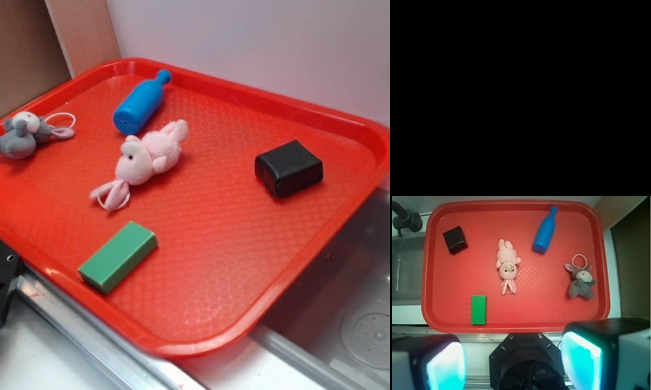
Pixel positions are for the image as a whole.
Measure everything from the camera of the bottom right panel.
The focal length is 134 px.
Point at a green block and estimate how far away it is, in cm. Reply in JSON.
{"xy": [479, 309], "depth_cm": 28.2}
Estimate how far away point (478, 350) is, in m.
0.292
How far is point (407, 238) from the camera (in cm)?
30.9
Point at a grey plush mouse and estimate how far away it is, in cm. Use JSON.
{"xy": [580, 280], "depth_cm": 27.0}
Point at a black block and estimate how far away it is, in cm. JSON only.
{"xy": [455, 239], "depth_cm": 29.2}
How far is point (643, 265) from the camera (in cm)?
24.1
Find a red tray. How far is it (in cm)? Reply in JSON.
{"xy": [432, 269], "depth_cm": 29.5}
